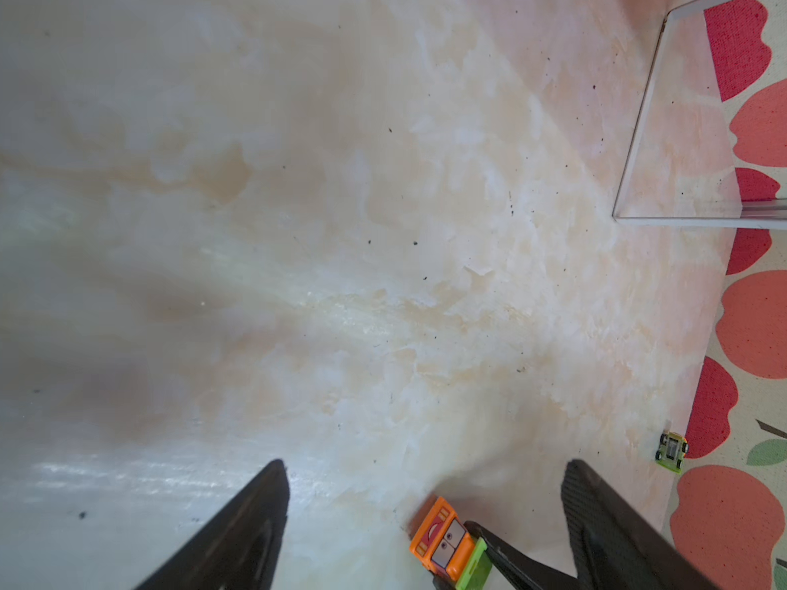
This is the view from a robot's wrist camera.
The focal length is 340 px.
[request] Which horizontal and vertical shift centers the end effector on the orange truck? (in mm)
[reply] right: 10 mm, down: 111 mm
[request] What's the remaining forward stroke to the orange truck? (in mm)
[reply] 38 mm
